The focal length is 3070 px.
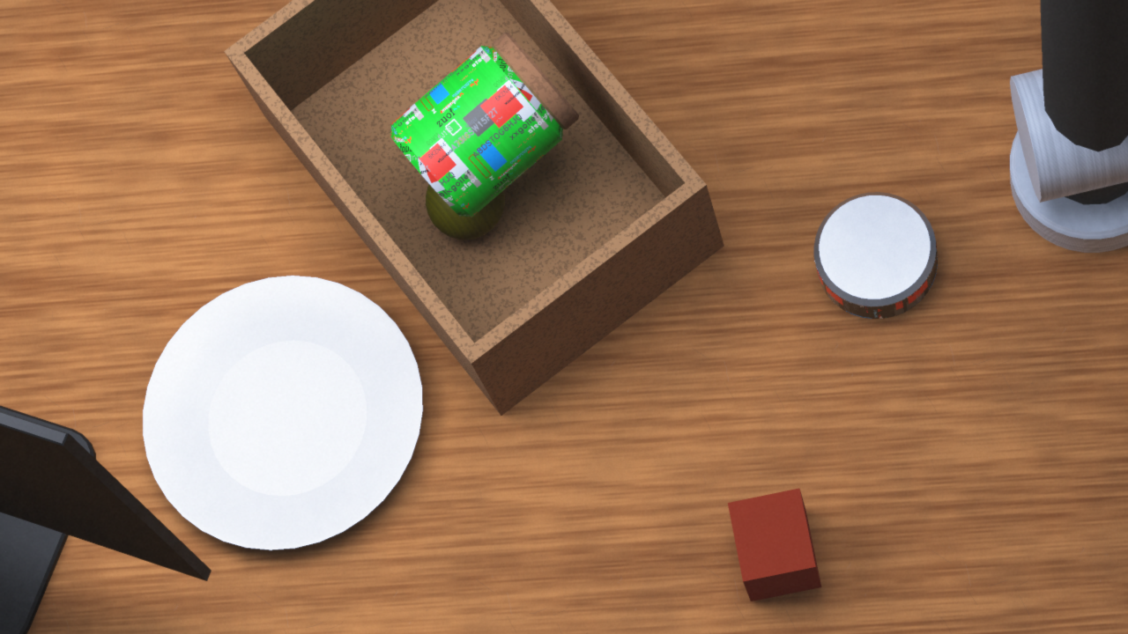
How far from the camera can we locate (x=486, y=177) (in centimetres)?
209.4

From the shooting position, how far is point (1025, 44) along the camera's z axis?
2.199 m

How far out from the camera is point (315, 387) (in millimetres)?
2191

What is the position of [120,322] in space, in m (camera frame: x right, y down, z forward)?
(-0.324, 0.004, 2.235)

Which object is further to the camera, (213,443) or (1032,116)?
(213,443)

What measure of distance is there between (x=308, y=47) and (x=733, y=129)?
312mm

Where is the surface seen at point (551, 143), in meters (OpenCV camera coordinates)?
(-0.009, -0.119, 2.110)

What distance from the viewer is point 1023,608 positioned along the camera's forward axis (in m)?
2.067

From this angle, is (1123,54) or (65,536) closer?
(1123,54)

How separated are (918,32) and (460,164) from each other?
36.6cm

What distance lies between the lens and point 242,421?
2.191m

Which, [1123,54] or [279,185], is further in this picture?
[279,185]

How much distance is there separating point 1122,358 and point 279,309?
59.8 cm

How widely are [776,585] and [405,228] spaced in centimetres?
38.8

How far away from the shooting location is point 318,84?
2.261m

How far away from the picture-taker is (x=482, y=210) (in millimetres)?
2168

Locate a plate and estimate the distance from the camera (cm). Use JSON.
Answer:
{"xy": [282, 412], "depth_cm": 218.9}

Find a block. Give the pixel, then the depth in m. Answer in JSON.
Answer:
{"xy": [774, 545], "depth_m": 2.049}

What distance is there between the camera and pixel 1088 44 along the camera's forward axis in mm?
1883
